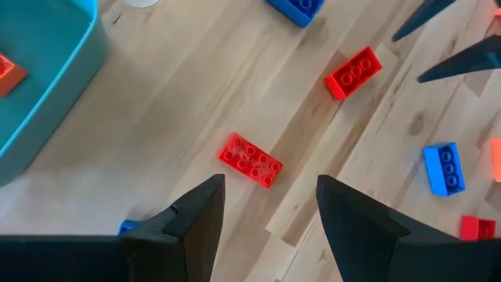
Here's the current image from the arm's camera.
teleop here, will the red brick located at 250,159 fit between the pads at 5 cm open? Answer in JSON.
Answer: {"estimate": true}
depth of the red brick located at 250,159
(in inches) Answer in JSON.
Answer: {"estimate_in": 10.5}
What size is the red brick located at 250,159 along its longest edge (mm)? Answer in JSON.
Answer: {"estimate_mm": 67}
